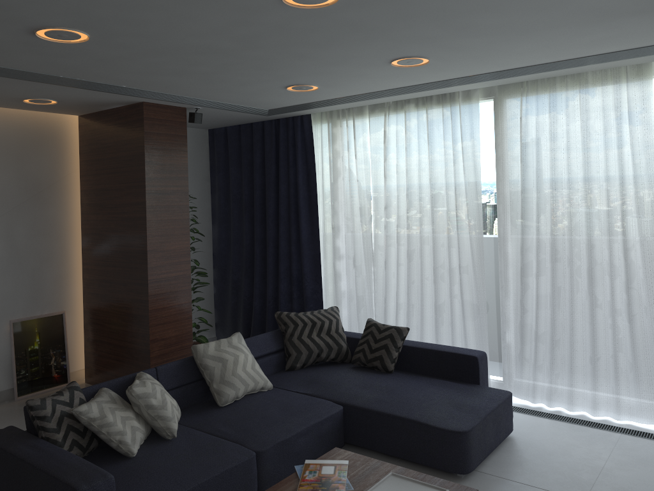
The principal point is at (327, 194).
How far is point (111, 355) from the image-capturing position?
5.11 meters

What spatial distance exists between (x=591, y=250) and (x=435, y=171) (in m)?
1.43

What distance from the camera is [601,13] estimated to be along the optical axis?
9.22ft

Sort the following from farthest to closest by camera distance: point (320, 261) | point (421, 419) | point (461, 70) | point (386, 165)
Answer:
point (320, 261), point (386, 165), point (461, 70), point (421, 419)

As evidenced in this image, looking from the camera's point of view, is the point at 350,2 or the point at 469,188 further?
the point at 469,188

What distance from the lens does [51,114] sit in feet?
17.5

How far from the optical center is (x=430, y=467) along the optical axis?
11.5 feet

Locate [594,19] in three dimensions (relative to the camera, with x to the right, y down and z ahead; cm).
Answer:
(138, -90, 290)

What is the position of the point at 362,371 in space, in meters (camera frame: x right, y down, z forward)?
(0.28, 1.37, 4.38)

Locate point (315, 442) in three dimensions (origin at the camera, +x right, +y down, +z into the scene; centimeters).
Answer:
(-7, 153, 349)

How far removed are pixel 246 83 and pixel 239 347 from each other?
1.92 meters

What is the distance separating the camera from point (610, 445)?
370cm

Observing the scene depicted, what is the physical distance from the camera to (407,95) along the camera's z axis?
16.0 ft

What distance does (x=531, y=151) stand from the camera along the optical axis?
14.7 feet

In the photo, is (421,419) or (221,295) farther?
(221,295)

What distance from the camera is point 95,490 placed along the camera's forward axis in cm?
239

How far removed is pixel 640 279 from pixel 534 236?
795mm

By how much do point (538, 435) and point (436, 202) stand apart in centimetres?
199

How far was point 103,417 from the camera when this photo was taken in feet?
9.92

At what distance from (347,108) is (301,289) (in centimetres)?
195

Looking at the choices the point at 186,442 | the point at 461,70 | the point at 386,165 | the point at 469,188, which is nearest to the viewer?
the point at 186,442

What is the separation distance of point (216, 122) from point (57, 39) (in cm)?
319

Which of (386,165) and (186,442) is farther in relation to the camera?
(386,165)
